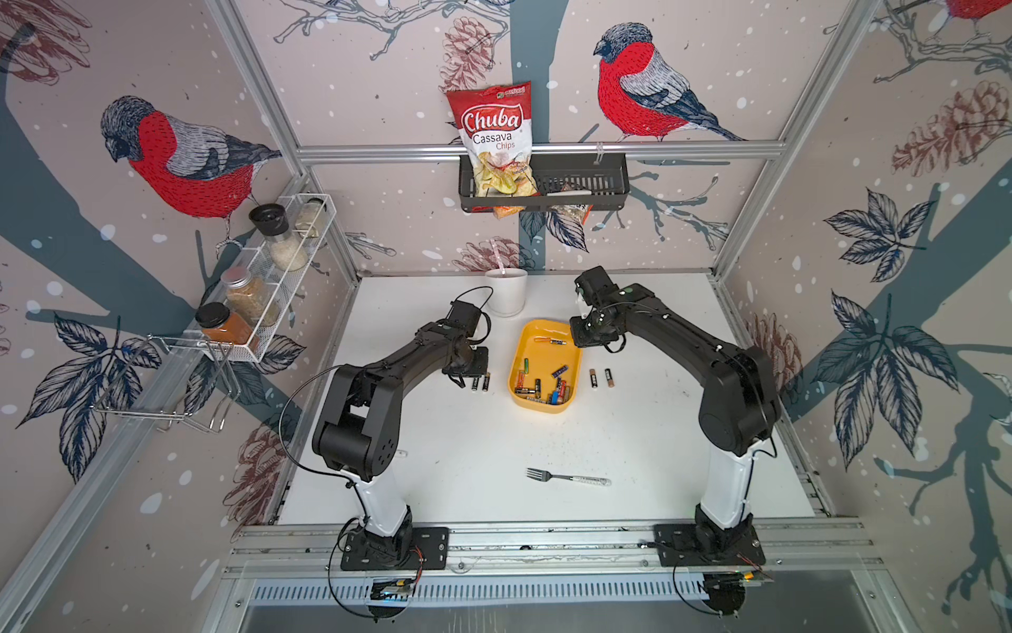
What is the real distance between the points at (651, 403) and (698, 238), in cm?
57.7
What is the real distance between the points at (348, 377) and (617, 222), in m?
0.92
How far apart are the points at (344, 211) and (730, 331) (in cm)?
115.6
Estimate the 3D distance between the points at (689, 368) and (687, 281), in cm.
72.8
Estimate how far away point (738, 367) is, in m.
0.55
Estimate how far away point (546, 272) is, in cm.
127.9
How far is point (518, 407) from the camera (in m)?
0.94
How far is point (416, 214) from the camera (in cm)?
112.8
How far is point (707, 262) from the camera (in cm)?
125.8
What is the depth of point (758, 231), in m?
1.10
